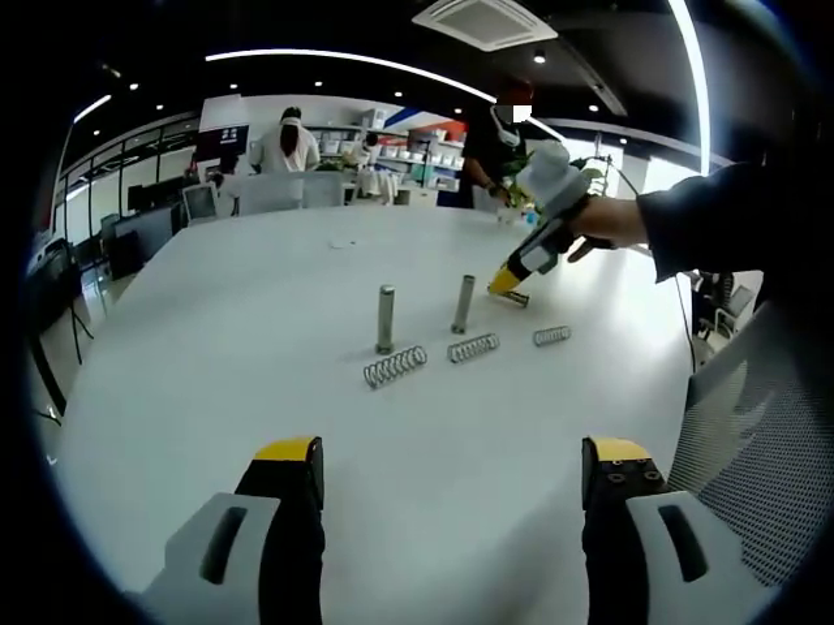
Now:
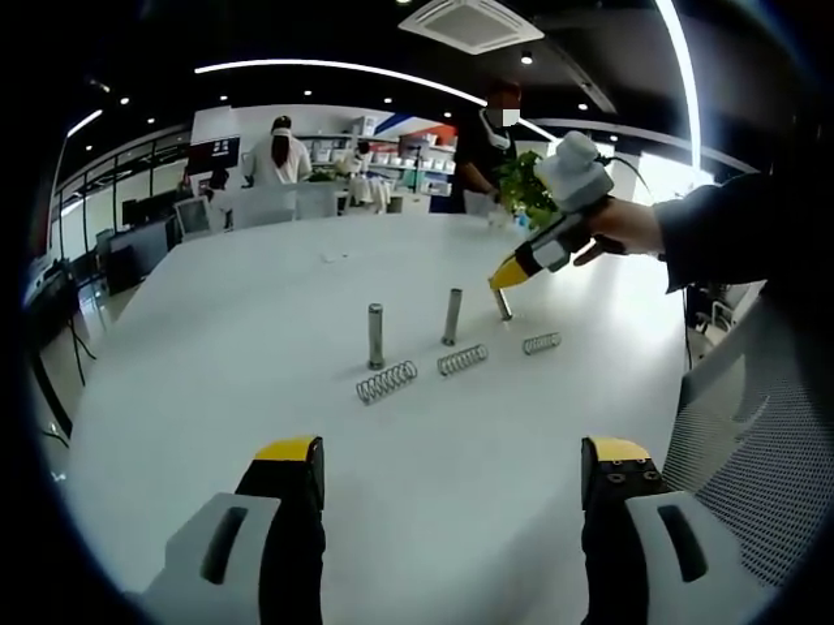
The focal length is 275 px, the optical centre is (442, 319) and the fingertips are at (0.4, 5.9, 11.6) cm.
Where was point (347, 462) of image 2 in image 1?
[350, 449]
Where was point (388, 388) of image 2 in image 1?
[396, 373]
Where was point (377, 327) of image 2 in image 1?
[387, 310]
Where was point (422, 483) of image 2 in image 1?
[429, 473]
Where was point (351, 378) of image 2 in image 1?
[358, 361]
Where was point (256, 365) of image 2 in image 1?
[259, 347]
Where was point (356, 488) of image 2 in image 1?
[358, 476]
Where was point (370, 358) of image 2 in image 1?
[379, 342]
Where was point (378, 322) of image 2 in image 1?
[389, 304]
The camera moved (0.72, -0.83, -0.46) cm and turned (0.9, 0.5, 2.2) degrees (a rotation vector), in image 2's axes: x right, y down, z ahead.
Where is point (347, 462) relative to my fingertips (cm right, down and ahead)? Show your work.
In image 1: (350, 449)
Lens distortion: too large to triangulate
Estimated depth ≈ 14.5 cm
Right of the camera ≈ -5.8 cm
Down from the camera ≈ 8.8 cm
From the fingertips = (right, down, depth) - fingertips = (-5.8, 8.8, 14.5) - (0.4, 5.9, 11.6) = (-6.2, 2.9, 2.9) cm
Is that point where the fingertips would close? no
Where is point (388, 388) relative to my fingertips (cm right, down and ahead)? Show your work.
In image 1: (396, 373)
Lens distortion: small
Corrected for the turn = (396, 373) rotated by (-0.9, -0.5, -2.2) degrees = (396, 379)
Disparity in y = 379 - 388 = -9 px, too small to triangulate
Estimated depth ≈ 21.3 cm
Right of the camera ≈ -4.3 cm
Down from the camera ≈ 5.5 cm
From the fingertips = (right, down, depth) - fingertips = (-4.3, 5.5, 21.3) - (0.4, 5.9, 11.6) = (-4.7, -0.4, 9.7) cm
Is that point where the fingertips would close? no
